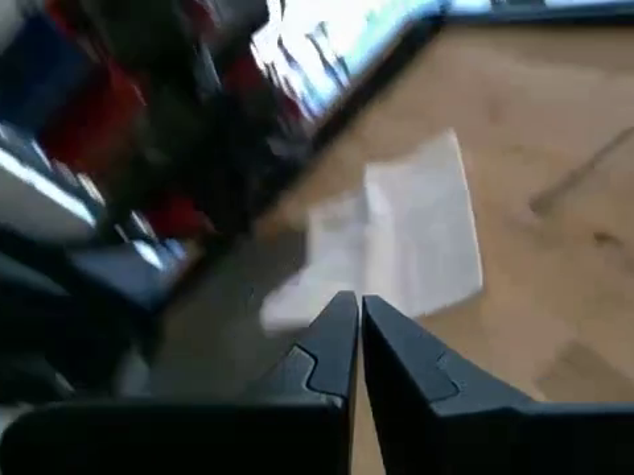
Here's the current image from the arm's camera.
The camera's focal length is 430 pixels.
Prompt: What is the depth value of the point at column 398, row 321? Tell me briefly.
Response: Close to 8.5 cm.

Prompt: What is the depth value of the point at column 398, row 44? Tell me briefly.
Response: Close to 74.3 cm.

Prompt: What is the depth value of the point at column 354, row 161? Tell me briefly.
Response: Close to 62.1 cm.

Prompt: What is the depth value of the point at column 259, row 360? Tell me briefly.
Response: Close to 49.8 cm.

Prompt: What is the depth value of the point at column 415, row 306? Tell me briefly.
Response: Close to 39.3 cm.

